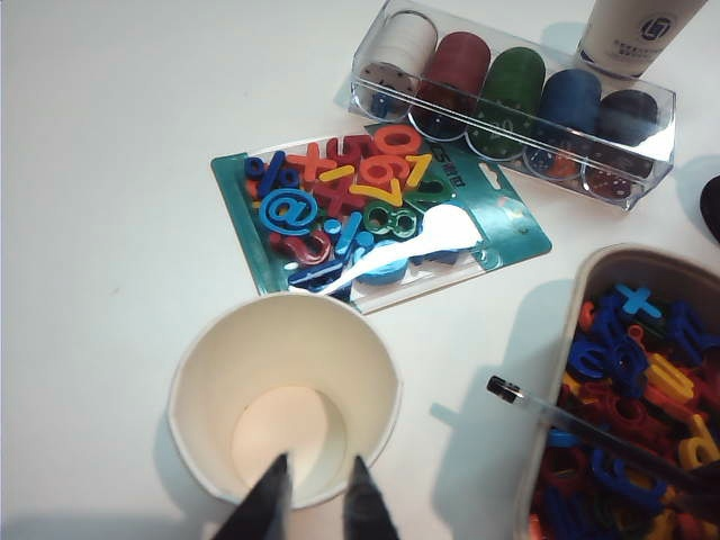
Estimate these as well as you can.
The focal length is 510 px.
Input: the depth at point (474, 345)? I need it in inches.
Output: Its depth is about 11.0 in.
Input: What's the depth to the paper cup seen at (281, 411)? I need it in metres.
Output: 0.244 m or so.
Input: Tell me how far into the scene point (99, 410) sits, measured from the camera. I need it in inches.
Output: 9.4 in, roughly.
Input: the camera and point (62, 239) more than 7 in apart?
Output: yes
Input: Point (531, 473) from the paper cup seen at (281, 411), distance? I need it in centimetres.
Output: My estimate is 11.5 cm.
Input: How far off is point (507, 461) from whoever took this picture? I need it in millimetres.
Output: About 251 mm.
